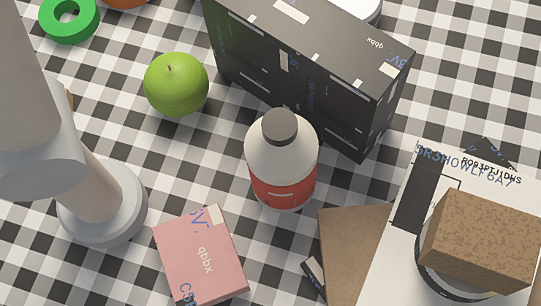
what is distance between the spot at pixel (371, 189) and the box at (482, 242)
(Unit: cm) Answer: 17.8 cm
The bottle at (282, 160) — depth, in cm? Answer: 50.0 cm
Ranking the box at (482, 242) and the spot at pixel (409, 183) by distance from the camera, which comes out farther? Answer: the spot at pixel (409, 183)
Given the spot at pixel (243, 54) and the spot at pixel (40, 73), return the one farther from the camera. Answer: the spot at pixel (243, 54)
Say how far the spot at pixel (409, 183) is from the bottle at (282, 160). (Unit: cm) Answer: 14.3 cm
I'm trying to figure out if the spot at pixel (471, 42) or the spot at pixel (407, 302) is closer to the camera. Which? Answer: the spot at pixel (407, 302)
